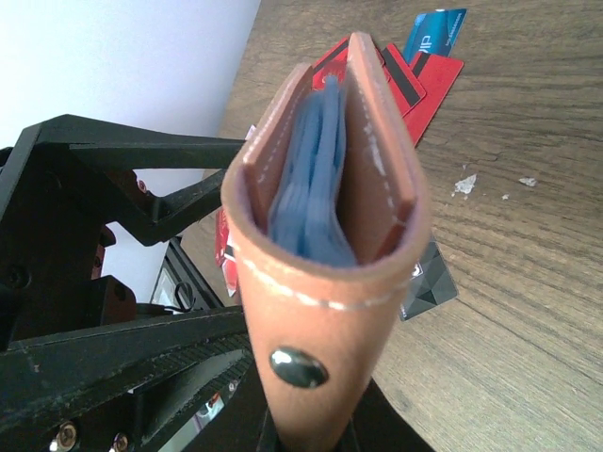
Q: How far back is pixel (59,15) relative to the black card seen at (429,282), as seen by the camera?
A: The gap is 25.9 centimetres.
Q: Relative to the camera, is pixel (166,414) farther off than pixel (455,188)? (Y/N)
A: N
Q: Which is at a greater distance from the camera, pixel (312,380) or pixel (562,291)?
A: Pixel (562,291) is farther.
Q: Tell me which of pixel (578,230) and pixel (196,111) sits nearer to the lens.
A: Pixel (578,230) is nearer the lens.
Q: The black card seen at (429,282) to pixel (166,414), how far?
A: It comes to 22.1 centimetres.
